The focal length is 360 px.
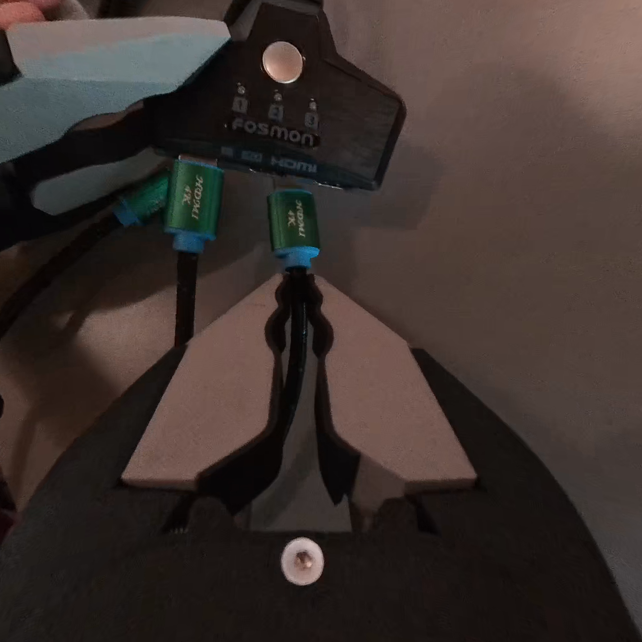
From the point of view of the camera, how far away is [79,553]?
0.053 meters

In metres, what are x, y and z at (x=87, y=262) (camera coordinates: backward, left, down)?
(-0.178, 0.120, -0.030)

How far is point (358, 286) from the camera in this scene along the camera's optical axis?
171 mm

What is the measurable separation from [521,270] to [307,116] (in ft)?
0.376

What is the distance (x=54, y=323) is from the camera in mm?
174

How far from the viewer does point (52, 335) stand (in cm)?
17.3

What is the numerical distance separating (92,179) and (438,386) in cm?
15.8

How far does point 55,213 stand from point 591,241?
0.241m

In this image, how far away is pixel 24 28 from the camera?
0.313ft

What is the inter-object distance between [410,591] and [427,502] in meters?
0.016

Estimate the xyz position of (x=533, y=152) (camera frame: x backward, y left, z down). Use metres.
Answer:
(-0.177, -0.100, -0.080)

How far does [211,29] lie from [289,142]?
0.042 m

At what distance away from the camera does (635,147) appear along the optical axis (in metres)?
0.174

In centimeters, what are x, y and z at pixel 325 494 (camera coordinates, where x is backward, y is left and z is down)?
(-15.7, -0.1, 7.4)

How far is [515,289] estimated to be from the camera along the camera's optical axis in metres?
0.167

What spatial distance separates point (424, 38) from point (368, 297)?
141 mm

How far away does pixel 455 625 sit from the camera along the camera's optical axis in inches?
1.82

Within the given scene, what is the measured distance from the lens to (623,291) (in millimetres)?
165
